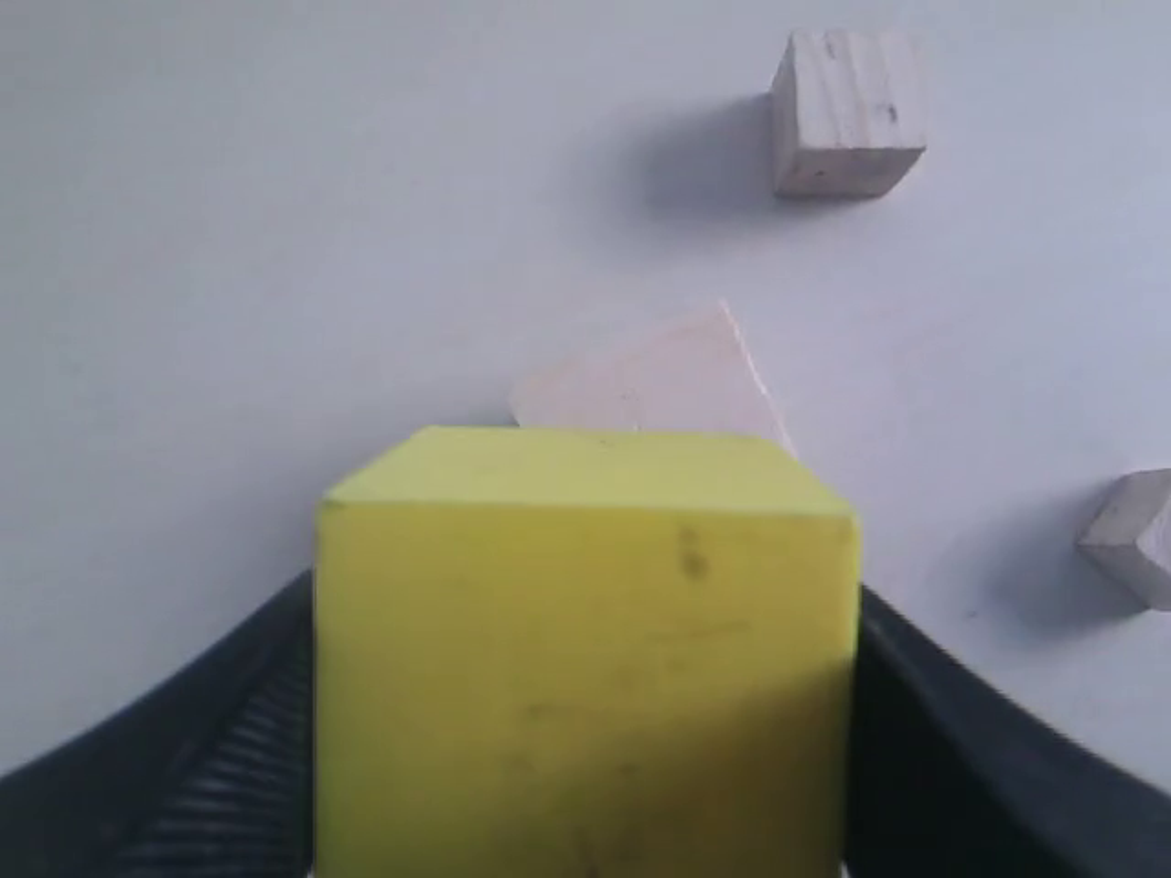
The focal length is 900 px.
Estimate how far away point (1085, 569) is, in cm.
36.0
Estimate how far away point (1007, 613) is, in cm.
35.8
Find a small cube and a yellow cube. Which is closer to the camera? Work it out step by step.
Small cube: pixel (848, 90), depth ~ 34.5 cm
Yellow cube: pixel (588, 631), depth ~ 10.4 cm
Comparison: 10.4 < 34.5
Closer to the camera: yellow cube
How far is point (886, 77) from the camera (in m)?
0.345
